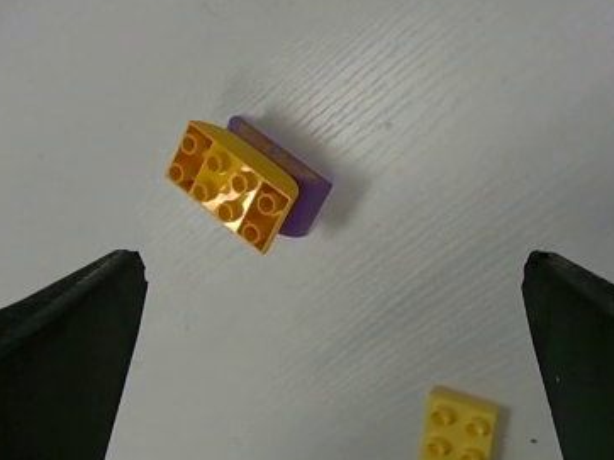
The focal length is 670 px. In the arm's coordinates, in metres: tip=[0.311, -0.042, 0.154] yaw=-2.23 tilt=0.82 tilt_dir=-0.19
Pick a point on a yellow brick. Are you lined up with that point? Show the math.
Yellow brick: at (462, 421)
Going straight down, the gripper lands at: (491, 173)
Error right in the picture ≈ -0.009 m
Error up in the picture ≈ -0.113 m
Picture right, in the arm's axes = (cos(yaw), sin(yaw)) = (cos(-2.23), sin(-2.23)) = (-0.612, -0.790)
Picture up, in the arm's axes = (-sin(yaw), cos(yaw)) = (0.790, -0.612)
Move = error right × picture right + error up × picture up = -0.009 × (-0.612, -0.790) + (-0.113) × (0.790, -0.612) = (-0.084, 0.076) m
Goal = tip + move = (0.311, -0.042) + (-0.084, 0.076) = (0.227, 0.034) m
Length of the move = √((-0.084)² + 0.076²) = 0.113 m
Lined up (within 0.02 m)? 0.113 ≥ 0.02, so no
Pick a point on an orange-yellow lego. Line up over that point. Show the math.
Orange-yellow lego: at (224, 173)
Going straight down, the gripper lands at: (491, 173)
Error right in the picture ≈ -0.111 m
Error up in the picture ≈ -0.001 m
Picture right, in the arm's axes = (cos(yaw), sin(yaw)) = (cos(-2.23), sin(-2.23)) = (-0.612, -0.790)
Picture up, in the arm's axes = (-sin(yaw), cos(yaw)) = (0.790, -0.612)
Move = error right × picture right + error up × picture up = -0.111 × (-0.612, -0.790) + (-0.001) × (0.790, -0.612) = (0.067, 0.088) m
Goal = tip + move = (0.311, -0.042) + (0.067, 0.088) = (0.378, 0.046) m
Length of the move = √(0.067² + 0.088²) = 0.111 m
Lined up already (within 0.02 m)? 0.111 ≥ 0.02, so no
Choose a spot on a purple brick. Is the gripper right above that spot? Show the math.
Purple brick: at (314, 187)
Going straight down, the gripper lands at: (491, 173)
Error right in the picture ≈ -0.080 m
Error up in the picture ≈ -0.010 m
Picture right, in the arm's axes = (cos(yaw), sin(yaw)) = (cos(-2.23), sin(-2.23)) = (-0.612, -0.790)
Picture up, in the arm's axes = (-sin(yaw), cos(yaw)) = (0.790, -0.612)
Move = error right × picture right + error up × picture up = -0.080 × (-0.612, -0.790) + (-0.010) × (0.790, -0.612) = (0.041, 0.069) m
Goal = tip + move = (0.311, -0.042) + (0.041, 0.069) = (0.352, 0.027) m
Length of the move = √(0.041² + 0.069²) = 0.080 m
Lined up (within 0.02 m)? 0.080 ≥ 0.02, so no
